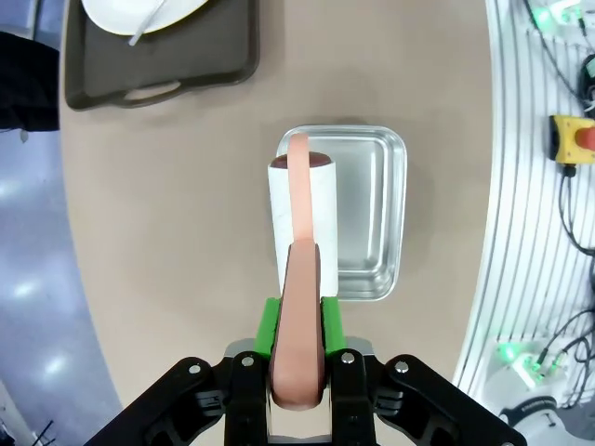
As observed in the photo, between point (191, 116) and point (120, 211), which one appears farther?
point (120, 211)

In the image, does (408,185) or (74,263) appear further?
(74,263)

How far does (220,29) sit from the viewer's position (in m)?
0.344

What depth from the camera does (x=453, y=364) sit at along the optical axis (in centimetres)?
43.0

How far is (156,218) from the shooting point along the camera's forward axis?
0.426 m

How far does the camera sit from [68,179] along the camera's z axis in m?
0.431

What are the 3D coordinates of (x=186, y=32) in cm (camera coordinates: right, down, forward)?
(-13.4, -23.9, 34.9)

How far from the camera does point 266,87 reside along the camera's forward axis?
1.194 feet

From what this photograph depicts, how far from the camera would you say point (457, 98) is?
1.104ft

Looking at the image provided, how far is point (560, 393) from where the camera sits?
470mm

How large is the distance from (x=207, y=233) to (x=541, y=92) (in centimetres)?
58.6

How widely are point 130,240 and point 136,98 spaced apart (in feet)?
0.647

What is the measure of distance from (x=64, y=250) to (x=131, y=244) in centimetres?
142.1

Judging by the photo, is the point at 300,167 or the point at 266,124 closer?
the point at 300,167

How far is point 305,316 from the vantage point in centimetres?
12.7

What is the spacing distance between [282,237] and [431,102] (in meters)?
0.256

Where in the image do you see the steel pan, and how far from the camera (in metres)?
[367,215], 0.389 metres

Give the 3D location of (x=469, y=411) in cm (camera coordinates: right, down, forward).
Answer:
(4.9, 5.1, 7.6)
